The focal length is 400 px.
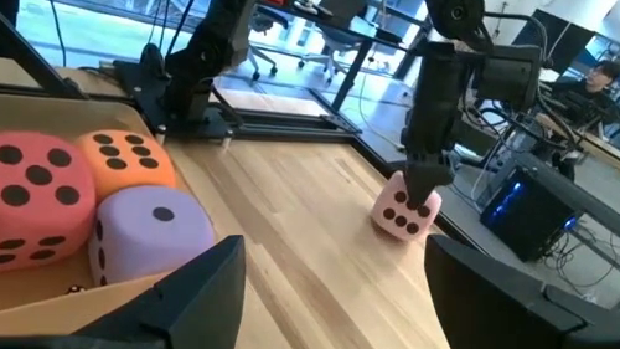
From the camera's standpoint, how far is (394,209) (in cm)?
56.4

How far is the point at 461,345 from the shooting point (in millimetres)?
86

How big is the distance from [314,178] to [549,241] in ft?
8.915

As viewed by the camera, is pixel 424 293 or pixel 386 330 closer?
pixel 386 330

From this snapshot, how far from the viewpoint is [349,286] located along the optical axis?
18.63 inches

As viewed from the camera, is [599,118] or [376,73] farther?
[376,73]

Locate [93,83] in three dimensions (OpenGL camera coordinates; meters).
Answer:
(-0.327, 0.137, -0.596)

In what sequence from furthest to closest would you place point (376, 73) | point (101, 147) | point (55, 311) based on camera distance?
1. point (376, 73)
2. point (101, 147)
3. point (55, 311)

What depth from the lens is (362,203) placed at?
2.157 feet

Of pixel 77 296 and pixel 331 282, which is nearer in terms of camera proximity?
pixel 77 296

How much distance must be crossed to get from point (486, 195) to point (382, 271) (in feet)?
10.214

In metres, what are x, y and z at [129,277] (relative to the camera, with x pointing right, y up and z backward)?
(-0.131, -0.075, -0.287)

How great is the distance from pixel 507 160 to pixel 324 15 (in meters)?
1.850

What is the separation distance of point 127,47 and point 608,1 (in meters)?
4.604

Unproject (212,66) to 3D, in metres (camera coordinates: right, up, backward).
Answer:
(-0.132, 0.146, -0.539)

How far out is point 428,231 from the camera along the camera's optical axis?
2.182ft

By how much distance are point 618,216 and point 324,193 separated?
2849 millimetres

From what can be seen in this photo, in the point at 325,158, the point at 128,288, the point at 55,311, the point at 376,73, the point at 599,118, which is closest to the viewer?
the point at 55,311

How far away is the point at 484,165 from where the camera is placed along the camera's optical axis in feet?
12.273

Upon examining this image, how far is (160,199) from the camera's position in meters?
0.333

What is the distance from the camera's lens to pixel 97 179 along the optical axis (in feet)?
1.067

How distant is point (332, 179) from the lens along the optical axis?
679 millimetres

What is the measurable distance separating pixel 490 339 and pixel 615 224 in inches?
127.92
